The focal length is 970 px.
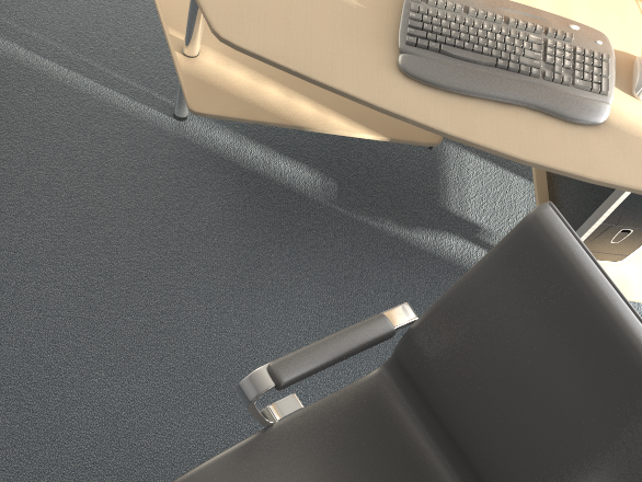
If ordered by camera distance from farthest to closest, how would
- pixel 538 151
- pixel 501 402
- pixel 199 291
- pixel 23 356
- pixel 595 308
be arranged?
pixel 199 291
pixel 23 356
pixel 538 151
pixel 501 402
pixel 595 308

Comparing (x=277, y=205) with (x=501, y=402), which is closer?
(x=501, y=402)

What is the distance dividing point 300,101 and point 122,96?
55cm

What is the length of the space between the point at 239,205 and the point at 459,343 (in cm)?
110

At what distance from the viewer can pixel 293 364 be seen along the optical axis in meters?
1.61

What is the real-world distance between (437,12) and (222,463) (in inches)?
40.9

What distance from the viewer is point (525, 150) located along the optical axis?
1995 mm

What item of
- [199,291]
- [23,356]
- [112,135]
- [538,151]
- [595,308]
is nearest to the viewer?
[595,308]

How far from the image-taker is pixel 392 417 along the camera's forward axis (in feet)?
6.27

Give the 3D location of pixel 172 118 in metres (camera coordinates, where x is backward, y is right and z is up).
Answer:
(-2.72, -0.42, 0.34)

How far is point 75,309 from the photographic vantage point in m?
2.39

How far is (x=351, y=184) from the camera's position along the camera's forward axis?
2.75 metres

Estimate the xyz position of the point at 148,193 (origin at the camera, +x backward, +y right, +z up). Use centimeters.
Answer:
(-260, -46, 13)

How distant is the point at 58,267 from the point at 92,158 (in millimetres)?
340

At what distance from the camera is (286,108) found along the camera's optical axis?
2478 millimetres

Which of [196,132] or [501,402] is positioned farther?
[196,132]

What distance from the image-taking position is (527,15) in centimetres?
215

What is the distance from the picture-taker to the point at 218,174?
2672 millimetres

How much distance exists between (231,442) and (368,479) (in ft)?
1.95

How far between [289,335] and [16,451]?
2.39ft

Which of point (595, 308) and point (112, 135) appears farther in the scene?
point (112, 135)

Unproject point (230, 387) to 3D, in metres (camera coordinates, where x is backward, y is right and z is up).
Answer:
(-2.39, -0.22, -0.36)

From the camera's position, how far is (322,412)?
1859mm
